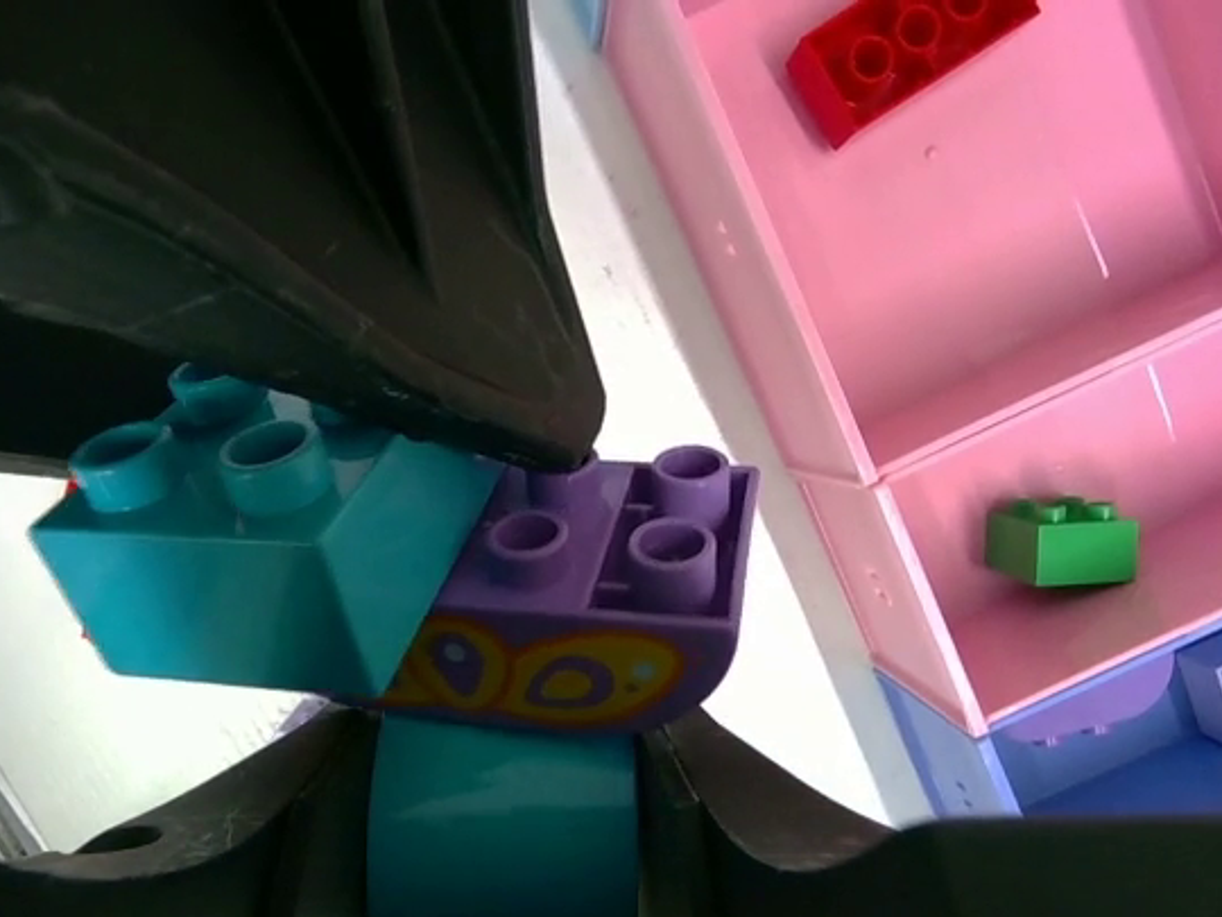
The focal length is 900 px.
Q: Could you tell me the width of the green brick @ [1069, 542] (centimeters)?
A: 2.6 cm
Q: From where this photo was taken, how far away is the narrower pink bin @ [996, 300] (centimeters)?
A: 29.1 cm
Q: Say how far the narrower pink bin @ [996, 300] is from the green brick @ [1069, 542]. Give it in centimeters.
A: 8.3 cm
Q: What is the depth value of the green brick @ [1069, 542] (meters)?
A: 0.271 m
